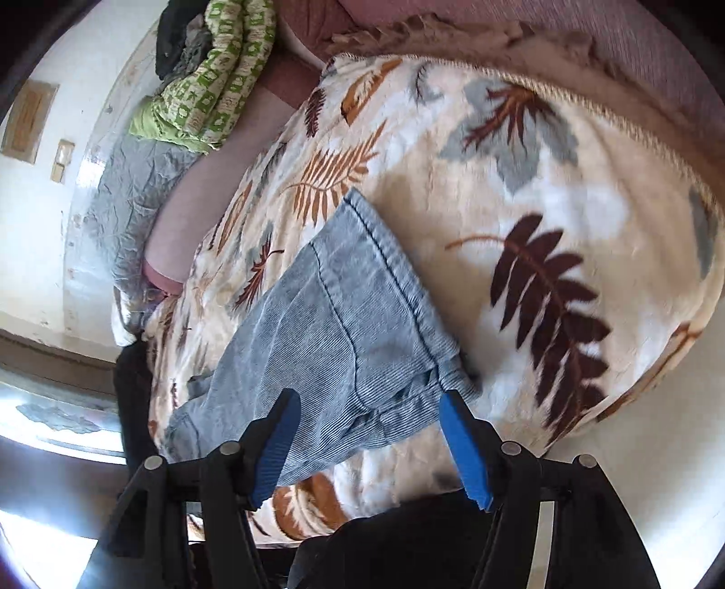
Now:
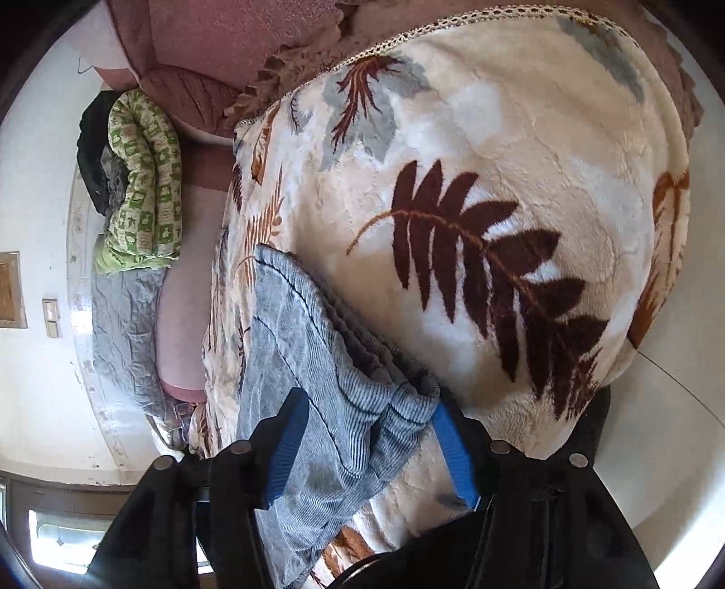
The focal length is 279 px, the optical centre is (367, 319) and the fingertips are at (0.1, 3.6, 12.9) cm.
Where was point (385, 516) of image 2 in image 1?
[376, 476]
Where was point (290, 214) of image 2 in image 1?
[383, 173]
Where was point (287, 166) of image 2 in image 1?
[392, 125]
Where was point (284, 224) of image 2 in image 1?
[370, 178]
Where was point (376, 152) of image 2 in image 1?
[508, 182]
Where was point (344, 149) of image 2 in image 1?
[476, 156]
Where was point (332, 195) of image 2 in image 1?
[447, 188]
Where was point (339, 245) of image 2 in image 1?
[439, 236]
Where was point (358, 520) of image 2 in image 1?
[340, 471]
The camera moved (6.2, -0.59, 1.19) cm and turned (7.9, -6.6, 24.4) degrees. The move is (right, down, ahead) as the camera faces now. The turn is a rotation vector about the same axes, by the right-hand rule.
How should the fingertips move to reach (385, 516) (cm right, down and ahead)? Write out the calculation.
In image 1: (376, 476)
Lens distortion: large, but it has little effect on this depth
With the camera's turn undone = (376, 476) rotated by (-7.9, 6.6, -24.4) degrees = (491, 507)
Shift in x = 491 − 385 = 106 px
Pixels from centre = 491 − 367 = 124 px
Depth = (focal length × move right − pixels from centre × move ahead) / shift = (279 × 6.2 − 124 × 1.19) / 106 = (1729.8 − 147.56) / 106 = 1582.24 / 106 = 14.9 cm
Right of the camera ≈ 1.2 cm
Down from the camera ≈ 12.9 cm
Offset = (right, down, depth) − fingertips = (1.2, 12.9, 14.9) − (0.1, 3.6, 12.9) = (1.1, 9.3, 2.0) cm
Would the fingertips close on that exact spot? no
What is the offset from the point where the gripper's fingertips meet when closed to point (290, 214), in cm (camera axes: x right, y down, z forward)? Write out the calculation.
In image 1: (383, 173)
Lens distortion: large, but it has little effect on this depth
With the camera's turn undone = (383, 173) rotated by (-7.9, 6.6, -24.4) degrees = (362, 217)
Shift in x = 362 − 290 = 72 px
Pixels from centre = 362 − 367 = -5 px
Depth = (focal length × move right − pixels from centre × move ahead) / shift = (279 × 6.2 − (-5) × 1.19) / 72 = (1729.8 − (-5.95)) / 72 = 1735.75 / 72 = 24.1 cm
Right of the camera ≈ -7.2 cm
Down from the camera ≈ -9.9 cm
Offset = (right, down, depth) − fingertips = (-7.2, -9.9, 24.1) − (0.1, 3.6, 12.9) = (-7.3, -13.5, 11.2) cm
Would the fingertips close on that exact spot? no
